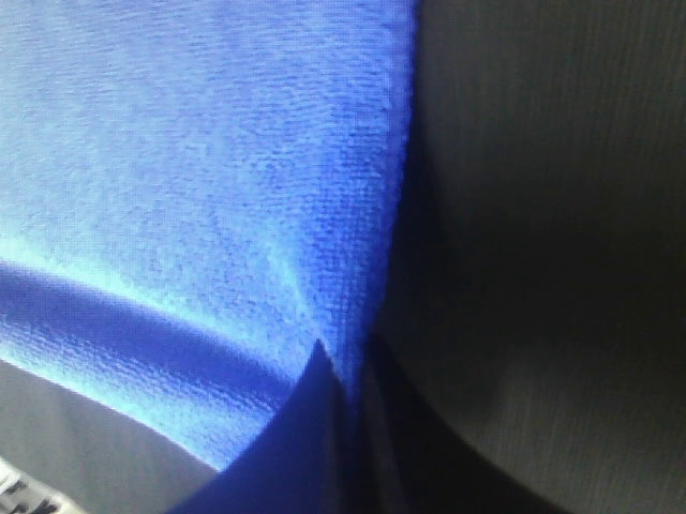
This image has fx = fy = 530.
In three-dimensional space, how far apart are the surface at column 121, row 358 and the surface at column 669, row 357? Reply in plain English.
The surface at column 121, row 358 and the surface at column 669, row 357 sit about 0.144 m from each other.
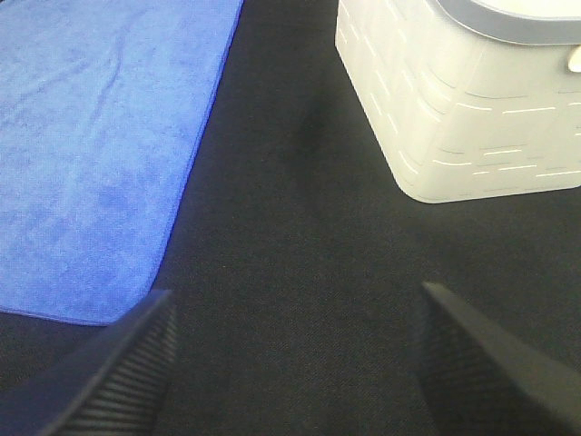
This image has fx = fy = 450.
In three-dimensional space, how far apart are the surface at column 563, row 274 and the surface at column 580, row 165? Reply in plain English.
The surface at column 563, row 274 and the surface at column 580, row 165 sit about 0.101 m from each other.
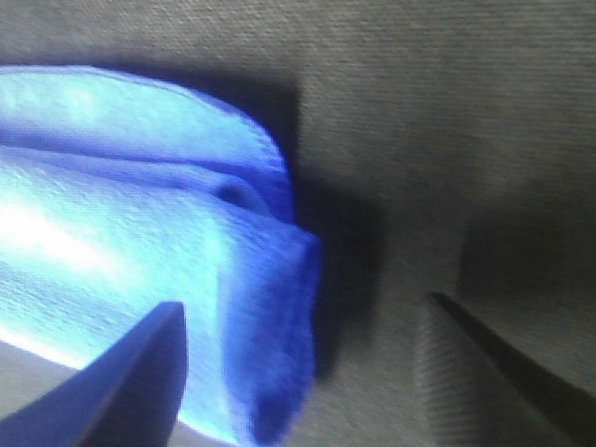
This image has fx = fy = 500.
In three-dimensional space, how far apart are the surface at column 527, row 424 and the surface at column 200, row 415? Reply in plain English.
The surface at column 527, row 424 and the surface at column 200, row 415 sit about 0.084 m from each other.
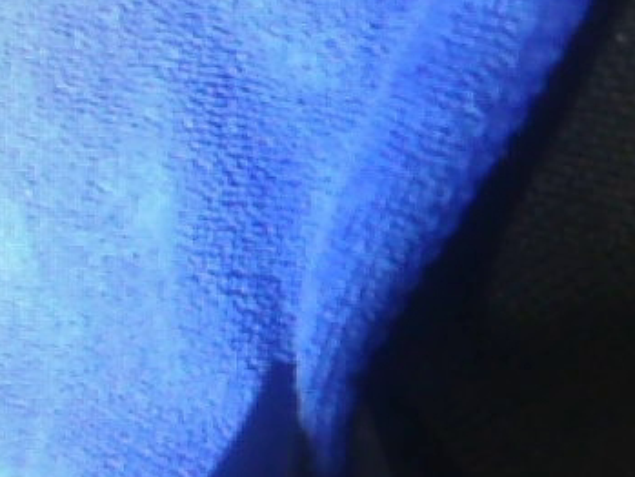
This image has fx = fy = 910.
In three-dimensional space, how far apart are the surface at column 91, row 221 and the surface at column 448, row 379? Reply in plain English.
The surface at column 91, row 221 and the surface at column 448, row 379 sit about 0.056 m from each other.
